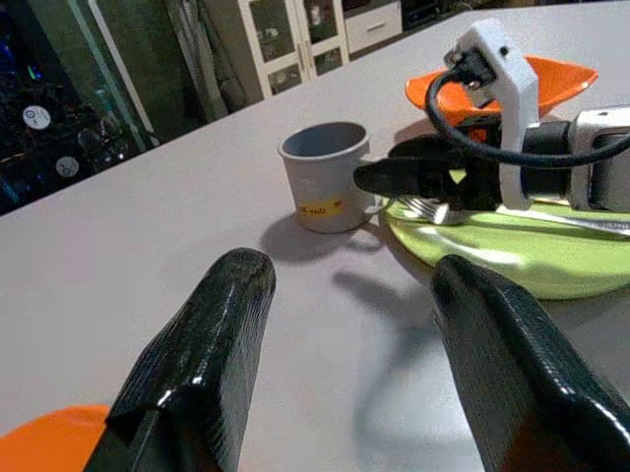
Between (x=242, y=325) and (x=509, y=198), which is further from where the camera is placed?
(x=509, y=198)

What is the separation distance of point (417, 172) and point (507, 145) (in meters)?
0.058

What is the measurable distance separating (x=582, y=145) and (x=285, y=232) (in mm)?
243

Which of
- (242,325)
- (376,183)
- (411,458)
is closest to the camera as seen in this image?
(242,325)

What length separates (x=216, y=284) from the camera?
3.07 inches

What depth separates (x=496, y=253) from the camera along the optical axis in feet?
0.958

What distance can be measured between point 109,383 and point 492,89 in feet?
1.009

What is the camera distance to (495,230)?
317mm

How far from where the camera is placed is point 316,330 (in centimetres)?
27.5

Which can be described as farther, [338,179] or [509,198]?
[338,179]

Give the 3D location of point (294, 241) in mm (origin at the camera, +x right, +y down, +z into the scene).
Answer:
(-24, 5, 366)

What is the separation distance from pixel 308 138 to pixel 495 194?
191 mm

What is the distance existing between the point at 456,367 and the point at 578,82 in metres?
0.440

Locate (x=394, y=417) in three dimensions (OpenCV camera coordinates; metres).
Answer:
(0.039, 0.098, 0.215)

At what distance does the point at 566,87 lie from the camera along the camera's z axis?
1.398 ft

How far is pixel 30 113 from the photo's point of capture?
2.736ft

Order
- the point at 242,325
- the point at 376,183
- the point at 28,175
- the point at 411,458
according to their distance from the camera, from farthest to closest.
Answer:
1. the point at 28,175
2. the point at 376,183
3. the point at 411,458
4. the point at 242,325

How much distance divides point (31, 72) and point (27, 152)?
20.9 centimetres

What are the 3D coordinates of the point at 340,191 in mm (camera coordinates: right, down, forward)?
(16, -38, 340)

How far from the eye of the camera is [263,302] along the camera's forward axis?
93 millimetres

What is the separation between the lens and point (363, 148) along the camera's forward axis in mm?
332

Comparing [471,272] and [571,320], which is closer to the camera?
[471,272]

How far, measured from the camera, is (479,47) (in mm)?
224
